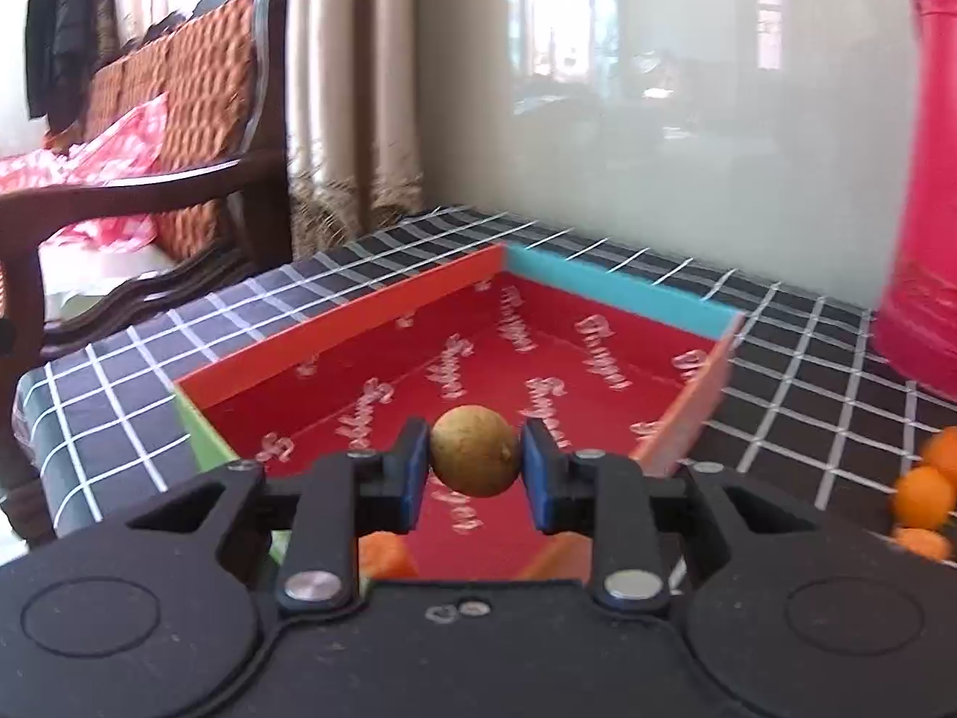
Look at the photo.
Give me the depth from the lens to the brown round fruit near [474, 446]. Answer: approximately 11.6 cm
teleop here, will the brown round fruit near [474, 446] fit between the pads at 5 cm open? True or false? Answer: true
